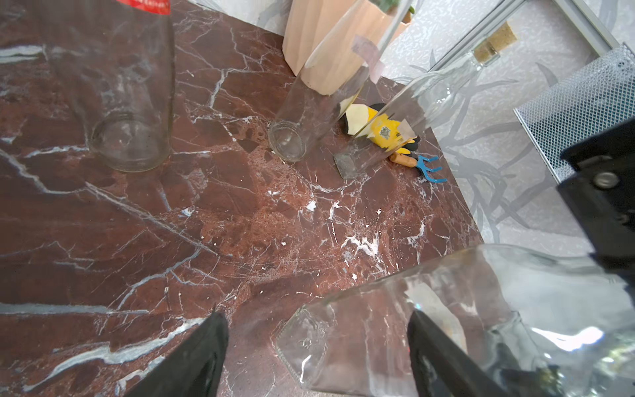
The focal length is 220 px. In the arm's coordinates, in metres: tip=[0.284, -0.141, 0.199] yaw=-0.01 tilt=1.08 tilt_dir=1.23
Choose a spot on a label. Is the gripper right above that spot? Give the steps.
Label: pixel (364, 47)
Where the gripper would land: (223, 329)
Gap right in the image ≈ 0.050 m
Gap up in the image ≈ 0.231 m
Image right, in the arm's axes = (cos(yaw), sin(yaw)) = (cos(-0.01), sin(-0.01)) = (1.000, -0.010)
Image up, in the arm's axes = (-sin(yaw), cos(yaw)) = (0.010, 1.000)
Move = gap right × image right + gap up × image up = 0.050 × (1.000, -0.010) + 0.231 × (0.010, 1.000) = (0.052, 0.231) m
New position = tip + move = (0.284, -0.141) + (0.052, 0.231) = (0.336, 0.090) m
Distance to move = √(0.052² + 0.231²) = 0.237 m
Lined up (within 0.02 m)? 0.237 ≥ 0.02, so no
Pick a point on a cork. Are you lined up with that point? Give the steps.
Cork: pixel (501, 39)
Where the gripper would land: (223, 329)
Gap right in the image ≈ 0.178 m
Gap up in the image ≈ 0.251 m
Image right, in the arm's axes = (cos(yaw), sin(yaw)) = (cos(-0.01), sin(-0.01)) = (1.000, -0.010)
Image up, in the arm's axes = (-sin(yaw), cos(yaw)) = (0.010, 1.000)
Move = gap right × image right + gap up × image up = 0.178 × (1.000, -0.010) + 0.251 × (0.010, 1.000) = (0.181, 0.249) m
New position = tip + move = (0.284, -0.141) + (0.181, 0.249) = (0.465, 0.108) m
Distance to move = √(0.181² + 0.249²) = 0.308 m
Lined up (within 0.02 m)? 0.308 ≥ 0.02, so no
